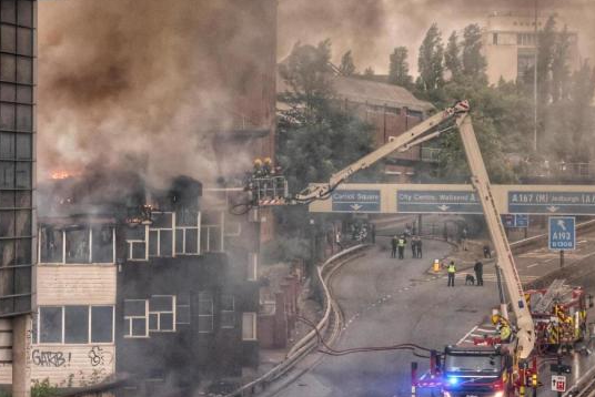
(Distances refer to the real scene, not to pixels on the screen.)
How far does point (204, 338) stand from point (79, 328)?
575 centimetres

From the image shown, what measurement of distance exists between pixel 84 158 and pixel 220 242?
656 centimetres

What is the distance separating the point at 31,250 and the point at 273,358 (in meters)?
14.3

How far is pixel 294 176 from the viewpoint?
7868 cm

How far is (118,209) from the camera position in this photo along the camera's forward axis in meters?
48.1

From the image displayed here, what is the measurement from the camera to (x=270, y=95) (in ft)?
223

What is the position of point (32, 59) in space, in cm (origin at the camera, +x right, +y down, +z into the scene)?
(-823, -433, 4145)

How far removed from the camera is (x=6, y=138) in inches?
1594

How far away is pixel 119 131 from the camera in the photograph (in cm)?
5047

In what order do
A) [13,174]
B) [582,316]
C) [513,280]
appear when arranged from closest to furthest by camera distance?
[13,174], [513,280], [582,316]

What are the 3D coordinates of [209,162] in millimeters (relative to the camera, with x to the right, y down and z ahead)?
(-3580, -1463, 54157)

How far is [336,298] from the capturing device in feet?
222

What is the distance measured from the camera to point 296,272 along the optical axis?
2661 inches

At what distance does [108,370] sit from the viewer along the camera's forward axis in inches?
1852

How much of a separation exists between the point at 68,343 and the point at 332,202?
29628mm

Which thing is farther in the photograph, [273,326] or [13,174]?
[273,326]

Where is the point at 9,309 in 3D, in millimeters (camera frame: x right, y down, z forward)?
(-8679, 3361, 40199)

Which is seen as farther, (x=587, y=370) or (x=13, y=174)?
(x=587, y=370)

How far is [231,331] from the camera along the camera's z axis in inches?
2018

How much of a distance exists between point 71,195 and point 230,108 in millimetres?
10333

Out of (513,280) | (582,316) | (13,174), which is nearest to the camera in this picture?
(13,174)

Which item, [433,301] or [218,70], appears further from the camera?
[433,301]

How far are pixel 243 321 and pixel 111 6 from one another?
1303 cm
